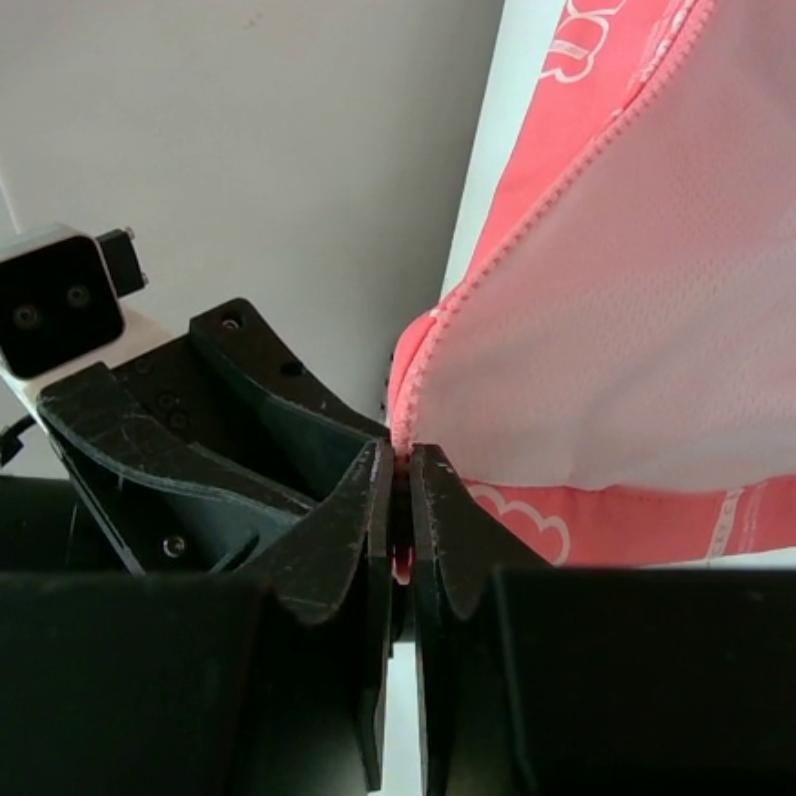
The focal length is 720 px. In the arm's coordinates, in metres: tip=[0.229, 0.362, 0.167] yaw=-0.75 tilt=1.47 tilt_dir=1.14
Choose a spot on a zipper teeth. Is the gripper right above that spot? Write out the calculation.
Zipper teeth: at (414, 377)
Where the gripper would land: (406, 458)
Error right in the image ≈ 0.005 m
Error up in the image ≈ 0.017 m
Image right, in the arm's axes = (cos(yaw), sin(yaw)) = (cos(-0.75), sin(-0.75)) = (0.732, -0.682)
Image up, in the arm's axes = (-sin(yaw), cos(yaw)) = (0.682, 0.732)
Move = error right * image right + error up * image up = 0.005 * (0.732, -0.682) + 0.017 * (0.682, 0.732) = (0.015, 0.009) m
Target = tip + move = (0.229, 0.362) + (0.015, 0.009) = (0.244, 0.371) m
Distance to move = sqrt(0.015^2 + 0.009^2) = 0.017 m
Lined up (within 0.02 m)? 0.017 < 0.02, so yes
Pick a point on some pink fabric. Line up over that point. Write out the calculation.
Pink fabric: at (722, 292)
Where the gripper would land: (406, 458)
Error right in the image ≈ 0.014 m
Error up in the image ≈ 0.043 m
Image right, in the arm's axes = (cos(yaw), sin(yaw)) = (cos(-0.75), sin(-0.75)) = (0.732, -0.682)
Image up, in the arm's axes = (-sin(yaw), cos(yaw)) = (0.682, 0.732)
Move = error right * image right + error up * image up = 0.014 * (0.732, -0.682) + 0.043 * (0.682, 0.732) = (0.040, 0.022) m
Target = tip + move = (0.229, 0.362) + (0.040, 0.022) = (0.269, 0.384) m
Distance to move = sqrt(0.040^2 + 0.022^2) = 0.046 m
Already lined up (within 0.02 m)? 0.046 >= 0.02, so no
